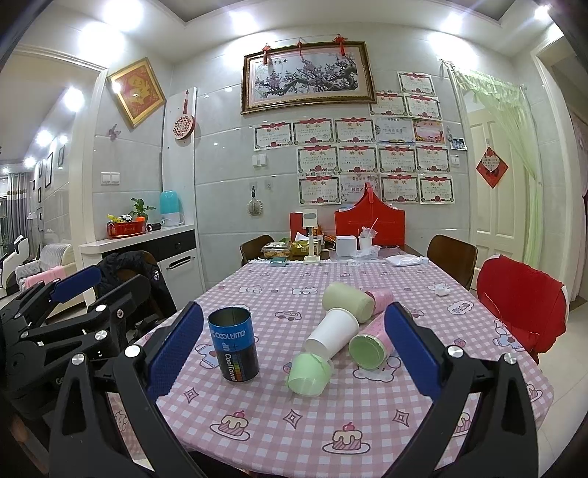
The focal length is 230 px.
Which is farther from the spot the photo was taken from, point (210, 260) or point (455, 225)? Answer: Point (210, 260)
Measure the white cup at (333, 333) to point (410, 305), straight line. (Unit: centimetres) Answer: 28.2 centimetres
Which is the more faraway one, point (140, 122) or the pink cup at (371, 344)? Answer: Point (140, 122)
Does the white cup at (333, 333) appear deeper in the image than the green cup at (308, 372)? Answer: Yes
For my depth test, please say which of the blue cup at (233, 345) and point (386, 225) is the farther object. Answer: Point (386, 225)
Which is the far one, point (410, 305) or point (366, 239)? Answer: Point (366, 239)
